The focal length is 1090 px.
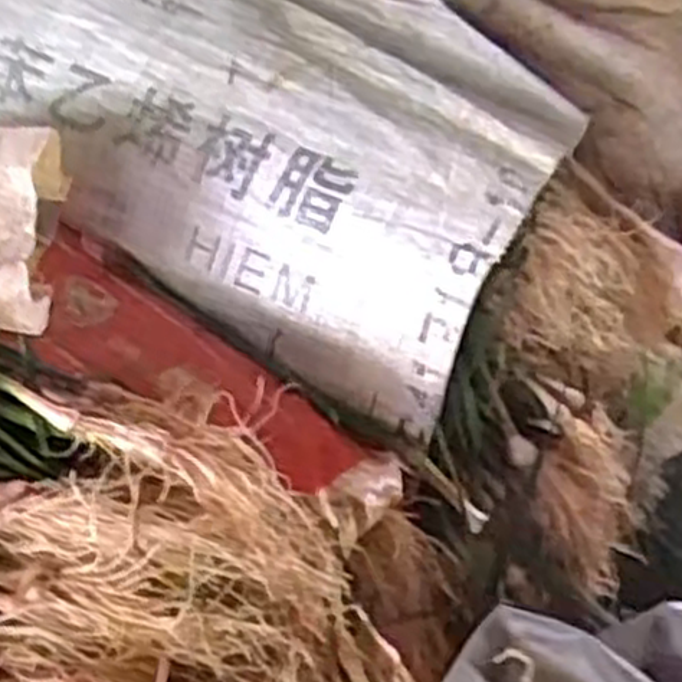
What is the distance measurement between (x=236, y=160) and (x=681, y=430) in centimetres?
38.4

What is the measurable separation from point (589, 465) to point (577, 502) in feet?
0.084

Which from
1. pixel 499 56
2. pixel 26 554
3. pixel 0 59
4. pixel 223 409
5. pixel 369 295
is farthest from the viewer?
pixel 499 56

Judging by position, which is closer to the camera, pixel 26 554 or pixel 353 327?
pixel 26 554

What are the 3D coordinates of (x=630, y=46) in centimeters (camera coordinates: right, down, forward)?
(25.3, -25.7, 95.8)

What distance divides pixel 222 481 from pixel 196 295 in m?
0.190

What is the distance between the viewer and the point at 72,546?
1.596 feet

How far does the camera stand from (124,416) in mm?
535

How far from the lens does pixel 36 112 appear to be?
0.715m

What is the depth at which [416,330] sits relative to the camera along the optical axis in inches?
24.96

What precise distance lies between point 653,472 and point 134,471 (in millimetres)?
446

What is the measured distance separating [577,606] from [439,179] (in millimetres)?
319

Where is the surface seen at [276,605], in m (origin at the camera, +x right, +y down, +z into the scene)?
(-0.031, 0.125, 0.522)

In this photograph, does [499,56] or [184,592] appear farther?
[499,56]

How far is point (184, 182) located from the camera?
0.680 meters

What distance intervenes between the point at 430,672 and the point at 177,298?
0.912 ft

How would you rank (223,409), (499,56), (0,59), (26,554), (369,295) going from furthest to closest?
(499,56), (0,59), (369,295), (223,409), (26,554)

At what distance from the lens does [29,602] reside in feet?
1.580

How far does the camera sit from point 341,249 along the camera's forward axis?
0.645 m

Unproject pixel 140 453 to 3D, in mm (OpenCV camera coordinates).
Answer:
(-95, 53, 513)

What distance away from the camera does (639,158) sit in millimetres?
932

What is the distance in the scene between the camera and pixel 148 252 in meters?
0.690

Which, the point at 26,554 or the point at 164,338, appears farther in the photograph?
the point at 164,338
